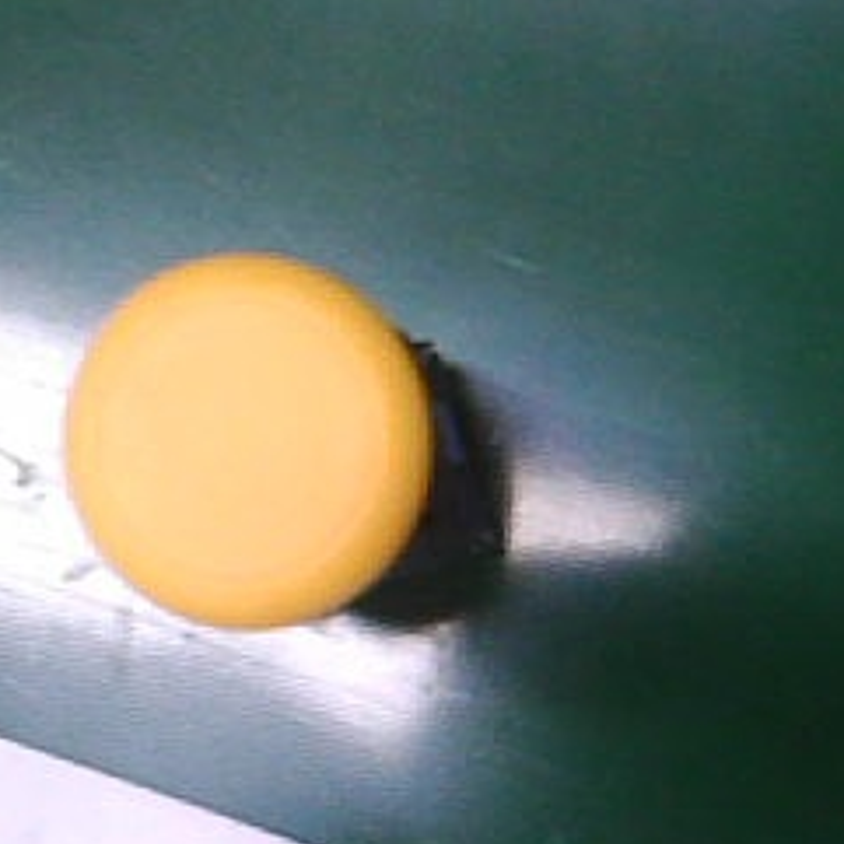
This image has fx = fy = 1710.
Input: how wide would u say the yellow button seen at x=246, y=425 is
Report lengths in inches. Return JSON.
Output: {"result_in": 1.1}
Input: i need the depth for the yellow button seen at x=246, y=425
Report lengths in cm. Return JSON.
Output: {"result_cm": 12.8}
